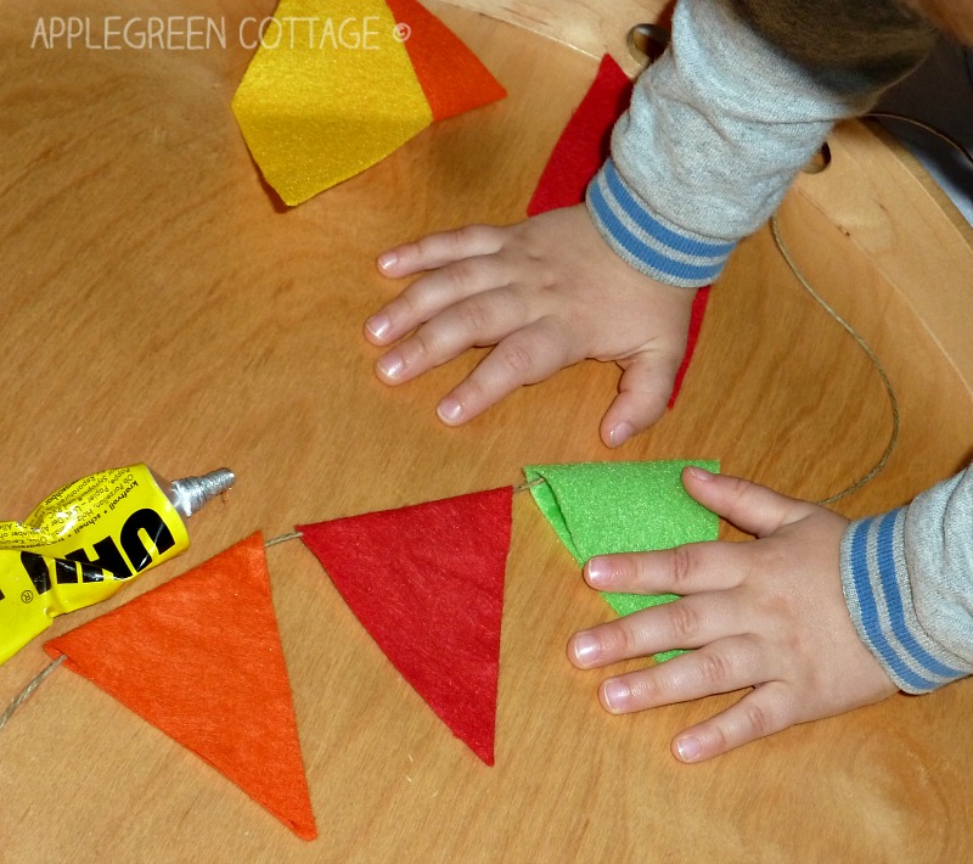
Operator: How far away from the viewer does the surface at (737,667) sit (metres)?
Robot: 0.54
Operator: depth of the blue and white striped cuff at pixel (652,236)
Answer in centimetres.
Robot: 61
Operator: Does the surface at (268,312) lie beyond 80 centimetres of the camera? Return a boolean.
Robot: false
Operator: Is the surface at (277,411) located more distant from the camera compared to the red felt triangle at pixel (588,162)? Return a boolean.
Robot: false
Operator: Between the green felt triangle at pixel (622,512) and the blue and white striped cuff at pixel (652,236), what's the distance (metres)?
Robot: 0.11
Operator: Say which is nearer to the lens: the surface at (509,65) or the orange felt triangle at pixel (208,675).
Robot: orange felt triangle at pixel (208,675)
